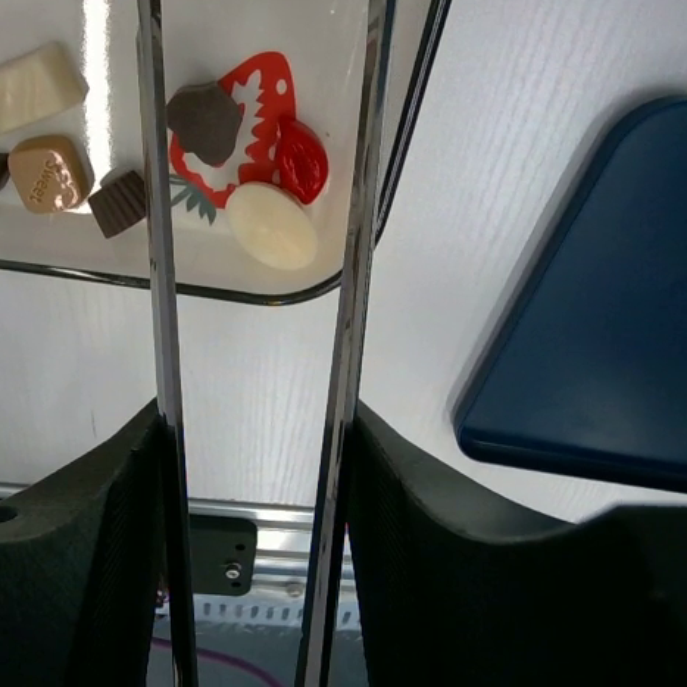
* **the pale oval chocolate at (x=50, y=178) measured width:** 26 mm.
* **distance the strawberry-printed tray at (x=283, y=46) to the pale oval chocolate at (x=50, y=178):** 96 mm.
